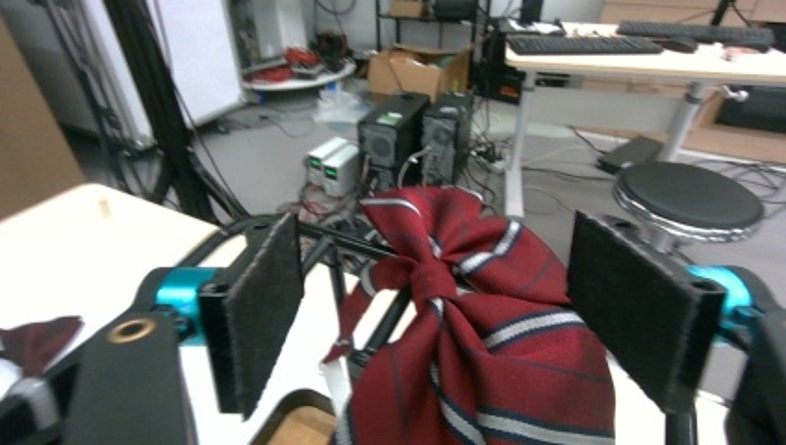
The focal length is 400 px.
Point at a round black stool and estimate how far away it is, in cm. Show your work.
Pixel: (692, 203)
Edge pixels: (632, 211), (749, 192)
Size in pixels = sqrt((749 - 632)^2 + (211 - 192)^2) = 119 px
Actual size: about 29.5 cm
Depth = focal length * actual size / size in pixels = 400 * 29.5 / 119 = 99.2 cm
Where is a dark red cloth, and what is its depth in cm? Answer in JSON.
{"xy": [492, 375], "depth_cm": 11.1}
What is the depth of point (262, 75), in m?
2.550
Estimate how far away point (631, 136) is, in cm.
213.2
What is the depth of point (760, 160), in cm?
194.0
